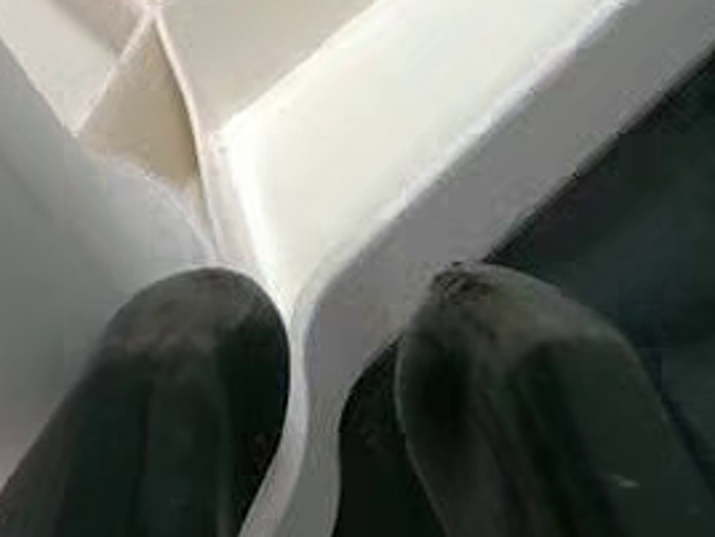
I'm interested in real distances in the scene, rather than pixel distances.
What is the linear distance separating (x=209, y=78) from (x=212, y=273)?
0.074 m

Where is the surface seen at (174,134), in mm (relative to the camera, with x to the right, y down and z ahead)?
(-27, -19, 156)

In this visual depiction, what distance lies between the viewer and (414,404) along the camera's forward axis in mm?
93

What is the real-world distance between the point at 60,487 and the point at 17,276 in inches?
0.84

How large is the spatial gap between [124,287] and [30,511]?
3.0cm

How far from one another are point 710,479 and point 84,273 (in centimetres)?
4.9

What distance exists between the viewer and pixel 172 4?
0.150 m

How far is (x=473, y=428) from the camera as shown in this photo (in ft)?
0.258

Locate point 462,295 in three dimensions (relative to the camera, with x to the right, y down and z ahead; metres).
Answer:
(0.008, 0.002, 0.088)

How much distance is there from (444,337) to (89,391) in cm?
2.8

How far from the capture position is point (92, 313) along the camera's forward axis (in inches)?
3.46

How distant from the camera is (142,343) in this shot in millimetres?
77

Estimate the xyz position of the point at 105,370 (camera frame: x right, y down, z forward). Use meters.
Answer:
(-0.018, 0.007, 0.074)

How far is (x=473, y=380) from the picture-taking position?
0.079m

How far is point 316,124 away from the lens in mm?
147

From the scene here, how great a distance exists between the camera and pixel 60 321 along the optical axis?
0.280ft

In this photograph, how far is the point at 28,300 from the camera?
0.082 meters
